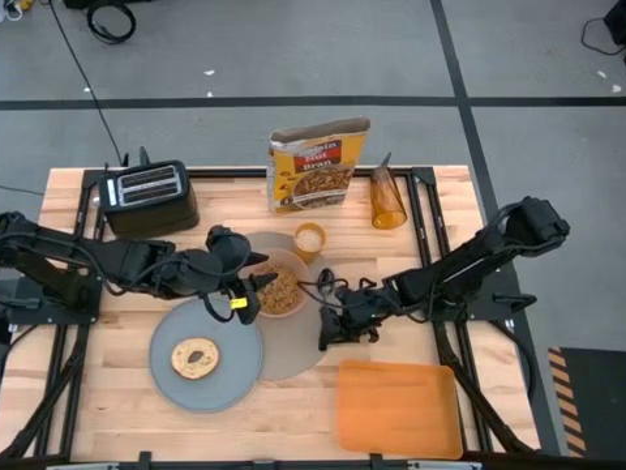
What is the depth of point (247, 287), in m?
0.66
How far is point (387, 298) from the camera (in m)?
0.82
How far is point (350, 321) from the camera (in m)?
0.91
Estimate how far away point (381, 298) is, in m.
0.79
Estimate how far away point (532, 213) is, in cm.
69.0
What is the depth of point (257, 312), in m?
0.65
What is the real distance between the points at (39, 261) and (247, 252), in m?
0.42
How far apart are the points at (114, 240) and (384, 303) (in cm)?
52.0
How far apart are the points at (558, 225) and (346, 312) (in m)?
0.43
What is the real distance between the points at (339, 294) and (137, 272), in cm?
49.1
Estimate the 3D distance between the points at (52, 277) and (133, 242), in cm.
31.7
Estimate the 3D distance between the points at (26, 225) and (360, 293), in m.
0.60
